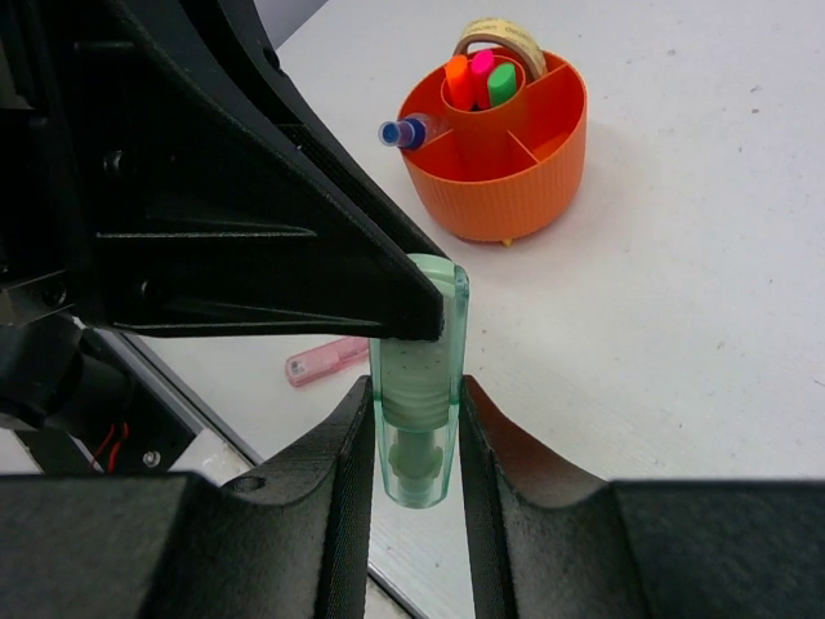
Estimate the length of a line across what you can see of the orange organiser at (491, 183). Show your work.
Actual size ≈ 12.0 cm
Edge pixels: (424, 145), (584, 145)
Size in pixels = 584 - 424 = 160 px
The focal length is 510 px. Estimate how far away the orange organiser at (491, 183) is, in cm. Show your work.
Distance from the camera = focal length * actual size / size in pixels = 510 * 12.0 / 160 = 38.2 cm
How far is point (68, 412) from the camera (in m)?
0.401
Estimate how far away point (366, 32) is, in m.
0.644
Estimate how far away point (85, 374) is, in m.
0.409
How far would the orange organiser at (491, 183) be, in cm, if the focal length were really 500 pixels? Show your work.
Distance from the camera = focal length * actual size / size in pixels = 500 * 12.0 / 160 = 37.5 cm
